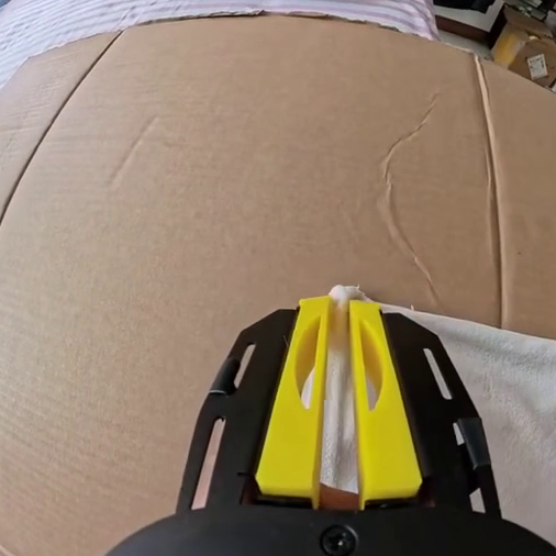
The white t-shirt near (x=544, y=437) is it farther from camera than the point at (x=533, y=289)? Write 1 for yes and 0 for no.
0

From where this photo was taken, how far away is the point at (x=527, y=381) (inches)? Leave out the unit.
8.1

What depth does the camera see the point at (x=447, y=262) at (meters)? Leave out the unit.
0.264

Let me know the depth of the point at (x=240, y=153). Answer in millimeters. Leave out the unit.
322

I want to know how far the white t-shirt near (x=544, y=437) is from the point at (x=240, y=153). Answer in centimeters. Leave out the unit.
41.9

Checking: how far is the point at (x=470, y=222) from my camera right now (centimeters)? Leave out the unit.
27.5

